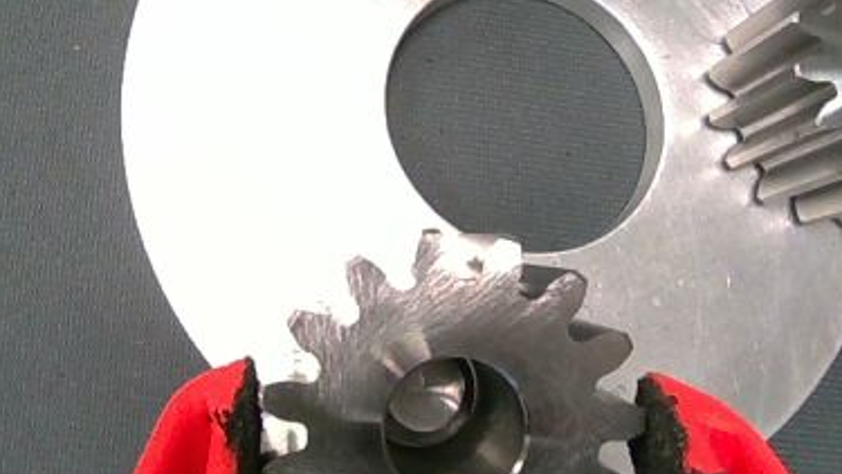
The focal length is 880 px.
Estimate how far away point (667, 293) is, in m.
0.146
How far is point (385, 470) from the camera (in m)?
0.087
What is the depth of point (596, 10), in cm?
15.8
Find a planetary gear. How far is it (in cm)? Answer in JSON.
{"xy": [452, 452], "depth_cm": 9.2}
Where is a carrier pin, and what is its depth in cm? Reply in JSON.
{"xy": [418, 403], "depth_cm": 9.2}
